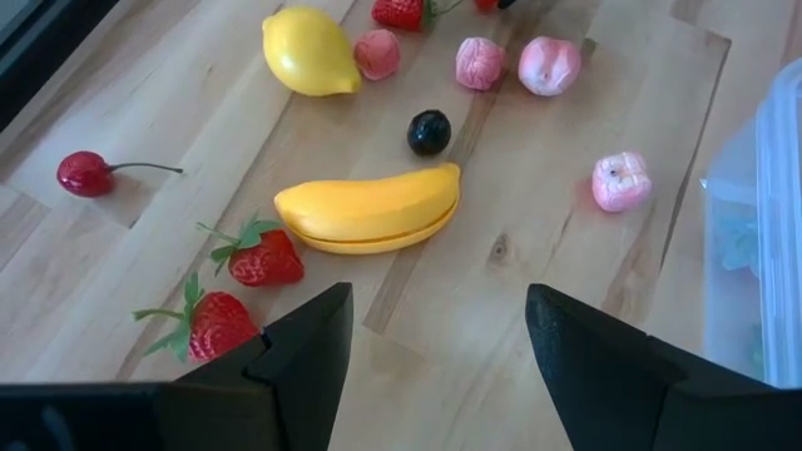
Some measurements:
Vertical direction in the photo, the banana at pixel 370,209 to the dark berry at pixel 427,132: up.
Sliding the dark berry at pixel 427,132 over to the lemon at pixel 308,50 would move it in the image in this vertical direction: up.
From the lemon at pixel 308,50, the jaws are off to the right as seen in the photo.
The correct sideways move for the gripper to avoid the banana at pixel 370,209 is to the right.
